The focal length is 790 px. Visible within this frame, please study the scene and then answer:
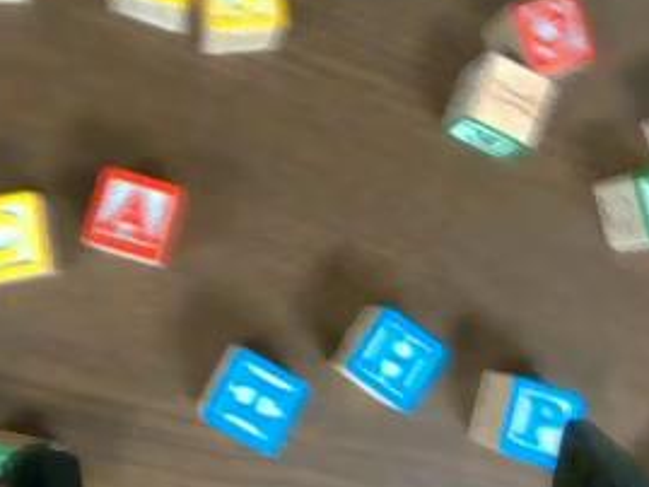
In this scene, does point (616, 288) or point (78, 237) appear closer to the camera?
point (78, 237)

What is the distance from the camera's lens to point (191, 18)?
13.16 inches

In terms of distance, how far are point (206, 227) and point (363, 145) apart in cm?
7.8

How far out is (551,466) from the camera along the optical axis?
1.033ft

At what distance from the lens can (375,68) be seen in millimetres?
350

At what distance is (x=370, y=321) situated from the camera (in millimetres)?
312

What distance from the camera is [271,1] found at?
1.022 feet

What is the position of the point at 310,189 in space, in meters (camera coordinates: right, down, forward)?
(-0.007, -0.024, 0.339)

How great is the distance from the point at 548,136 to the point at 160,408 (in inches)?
8.29

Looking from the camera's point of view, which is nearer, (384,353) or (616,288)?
(384,353)

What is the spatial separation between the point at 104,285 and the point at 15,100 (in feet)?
0.282

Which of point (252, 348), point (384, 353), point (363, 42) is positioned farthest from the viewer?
point (363, 42)

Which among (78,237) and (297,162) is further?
(297,162)

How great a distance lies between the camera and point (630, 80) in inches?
14.75

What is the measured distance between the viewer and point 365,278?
34.0 centimetres

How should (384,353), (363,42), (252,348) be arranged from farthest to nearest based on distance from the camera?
(363,42) > (252,348) > (384,353)

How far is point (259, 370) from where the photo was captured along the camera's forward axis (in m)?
0.297

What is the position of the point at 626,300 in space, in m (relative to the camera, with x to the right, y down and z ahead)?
(0.136, 0.025, 0.363)

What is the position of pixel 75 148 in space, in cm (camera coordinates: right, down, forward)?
(-10.4, -4.0, 32.1)

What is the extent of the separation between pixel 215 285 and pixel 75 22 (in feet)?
0.417

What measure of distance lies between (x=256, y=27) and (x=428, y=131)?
92 millimetres

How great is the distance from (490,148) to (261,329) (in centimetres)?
12.8

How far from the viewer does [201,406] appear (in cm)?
31.5
